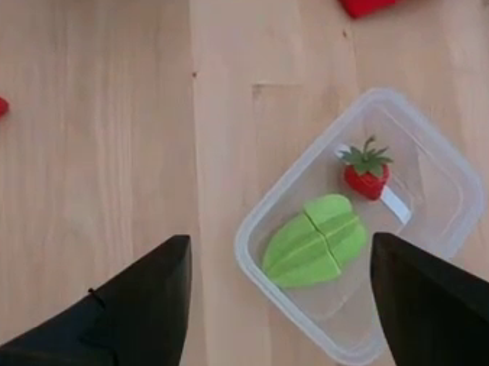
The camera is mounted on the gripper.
Is the target, the green leafy cap at (369, 158), left or right of where the fingers are? Answer: right
If the gripper moves 0.1 meters in the direction it points, is it still short of the green leafy cap at (369, 158), or not? (Y/N) Answer: Y
